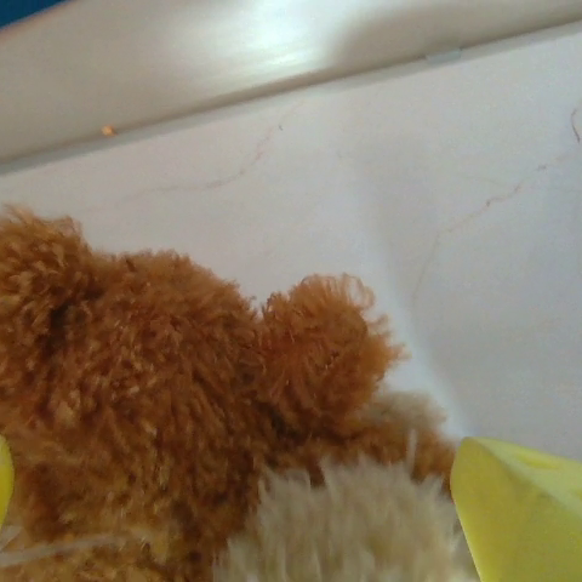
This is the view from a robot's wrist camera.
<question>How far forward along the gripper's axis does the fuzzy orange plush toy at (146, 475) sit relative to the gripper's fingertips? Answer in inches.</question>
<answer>Approx. 1.1 in.</answer>
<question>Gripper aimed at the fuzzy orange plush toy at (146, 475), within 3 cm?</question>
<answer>nope</answer>
